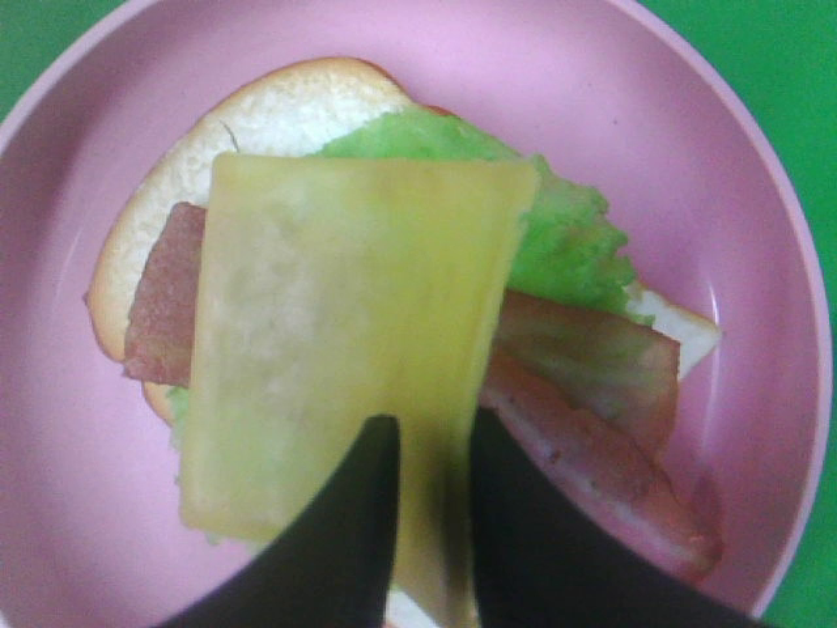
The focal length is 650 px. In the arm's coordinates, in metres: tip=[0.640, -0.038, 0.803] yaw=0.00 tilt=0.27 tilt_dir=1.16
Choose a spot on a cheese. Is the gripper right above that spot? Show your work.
Cheese: pixel (340, 340)
Going straight down, the gripper lands at: (419, 460)
Error right in the picture ~ -0.014 m
Error up in the picture ~ 0.021 m
Picture right, in the arm's axes = (cos(yaw), sin(yaw)) = (cos(0.00), sin(0.00)) = (1.000, 0.000)
Picture up, in the arm's axes = (-sin(yaw), cos(yaw)) = (0.000, 1.000)
Move = error right * picture right + error up * picture up = -0.014 * (1.000, 0.000) + 0.021 * (0.000, 1.000) = (-0.014, 0.021) m
New position = tip + move = (0.640, -0.038) + (-0.014, 0.021) = (0.626, -0.017) m
Length of the move = sqrt((-0.014)**2 + 0.021**2) = 0.025 m
Lined up (within 0.02 m)? 0.025 >= 0.02, so no
